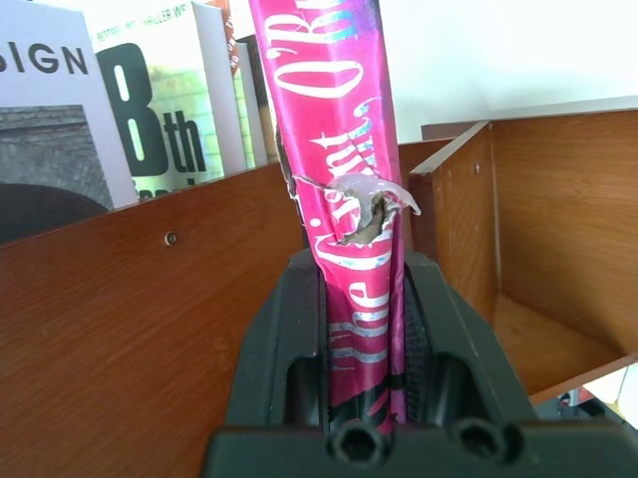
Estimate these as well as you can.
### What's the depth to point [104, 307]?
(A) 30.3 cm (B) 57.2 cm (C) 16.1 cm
C

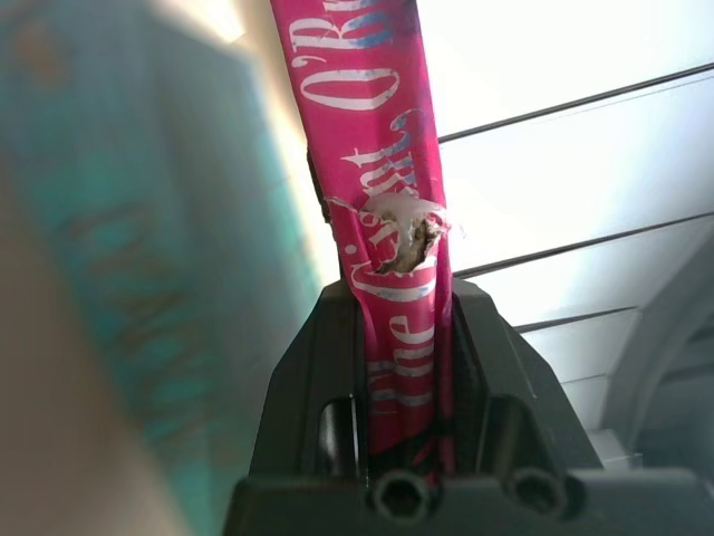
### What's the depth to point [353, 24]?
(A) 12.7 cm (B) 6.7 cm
B

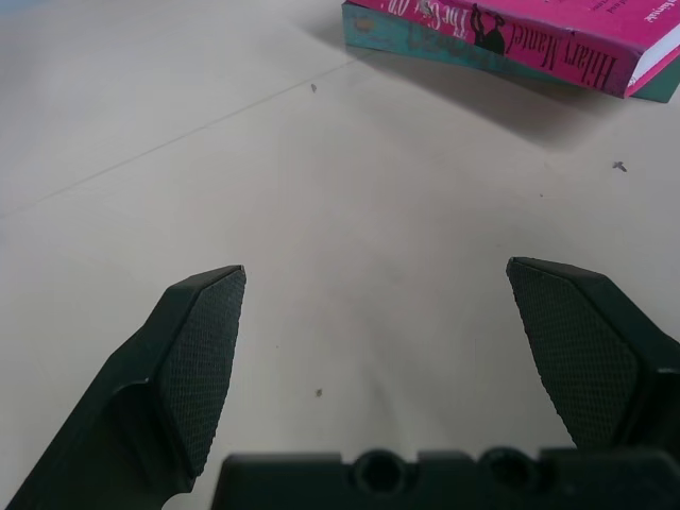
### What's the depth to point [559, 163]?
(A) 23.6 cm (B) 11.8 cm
A

